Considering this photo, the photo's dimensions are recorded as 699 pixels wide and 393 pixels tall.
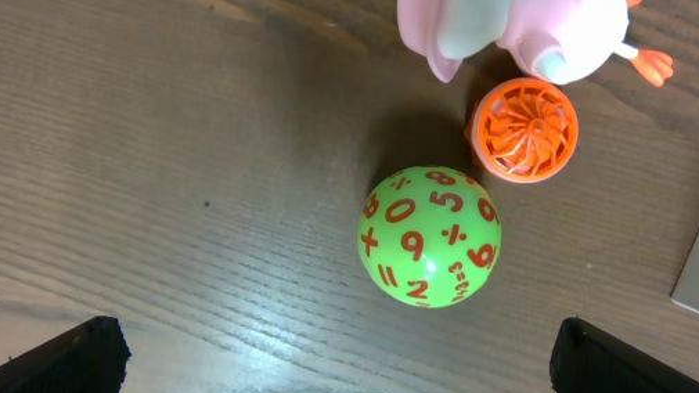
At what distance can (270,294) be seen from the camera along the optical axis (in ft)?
0.82

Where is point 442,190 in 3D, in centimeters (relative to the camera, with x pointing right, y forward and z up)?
(3.9, 19.1, 0.3)

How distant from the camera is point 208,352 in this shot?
252mm

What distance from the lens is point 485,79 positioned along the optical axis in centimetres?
24.5

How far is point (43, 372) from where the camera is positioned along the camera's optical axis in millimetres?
71

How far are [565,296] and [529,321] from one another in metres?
0.02

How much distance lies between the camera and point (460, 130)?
24.6cm

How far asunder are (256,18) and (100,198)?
0.13m

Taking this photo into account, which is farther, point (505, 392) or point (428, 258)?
point (505, 392)

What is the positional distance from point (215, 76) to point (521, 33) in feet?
0.51

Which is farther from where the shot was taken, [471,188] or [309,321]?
[309,321]

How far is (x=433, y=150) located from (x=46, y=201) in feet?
0.72

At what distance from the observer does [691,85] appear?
9.73 inches

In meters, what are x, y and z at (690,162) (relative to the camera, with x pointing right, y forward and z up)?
(0.185, 0.250, 0.019)

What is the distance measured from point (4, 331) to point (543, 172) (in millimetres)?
307

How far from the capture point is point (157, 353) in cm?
25.1

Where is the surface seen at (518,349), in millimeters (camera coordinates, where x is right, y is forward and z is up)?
(93, 255, -85)

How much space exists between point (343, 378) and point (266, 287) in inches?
2.64

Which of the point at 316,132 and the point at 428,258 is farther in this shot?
the point at 316,132

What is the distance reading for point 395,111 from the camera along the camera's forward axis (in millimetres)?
245

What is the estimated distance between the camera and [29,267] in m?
0.25
